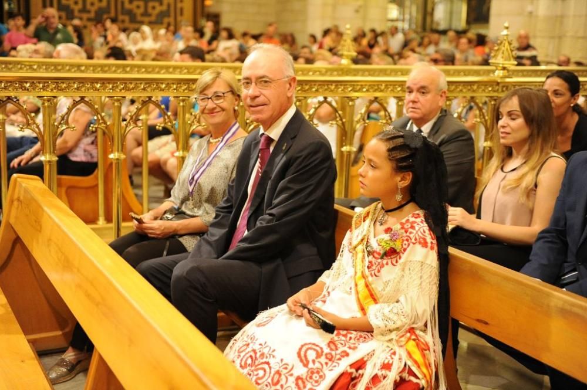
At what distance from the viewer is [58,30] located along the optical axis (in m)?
12.4

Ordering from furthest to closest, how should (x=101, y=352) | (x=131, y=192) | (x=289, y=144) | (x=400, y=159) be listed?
(x=131, y=192)
(x=289, y=144)
(x=400, y=159)
(x=101, y=352)

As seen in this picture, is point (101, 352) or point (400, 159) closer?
point (101, 352)

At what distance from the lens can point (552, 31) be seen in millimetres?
11688

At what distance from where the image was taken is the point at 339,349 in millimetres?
2348

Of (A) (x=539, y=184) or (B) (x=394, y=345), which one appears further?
(A) (x=539, y=184)

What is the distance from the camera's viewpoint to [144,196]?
439 cm

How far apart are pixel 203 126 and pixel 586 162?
2223 mm

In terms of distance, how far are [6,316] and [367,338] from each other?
146 centimetres

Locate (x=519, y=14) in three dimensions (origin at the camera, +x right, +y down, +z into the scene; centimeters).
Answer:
(369, -296, 1199)

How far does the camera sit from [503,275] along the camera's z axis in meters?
2.37

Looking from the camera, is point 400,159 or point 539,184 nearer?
point 400,159

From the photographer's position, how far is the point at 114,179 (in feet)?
13.8

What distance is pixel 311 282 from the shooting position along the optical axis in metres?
2.95

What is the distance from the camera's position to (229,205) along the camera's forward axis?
3.32m

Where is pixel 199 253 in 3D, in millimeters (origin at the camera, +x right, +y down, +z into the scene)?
(-417, 259, 3262)

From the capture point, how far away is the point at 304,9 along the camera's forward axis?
18.7 m

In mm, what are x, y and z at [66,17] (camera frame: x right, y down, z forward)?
(-5106, -3980, 16453)

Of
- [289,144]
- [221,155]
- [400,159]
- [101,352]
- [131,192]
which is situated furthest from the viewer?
[131,192]

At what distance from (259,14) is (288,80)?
1738 cm

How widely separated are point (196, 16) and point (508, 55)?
46.8ft

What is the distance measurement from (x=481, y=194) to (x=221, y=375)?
2362 mm

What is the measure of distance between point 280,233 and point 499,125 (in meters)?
1.16
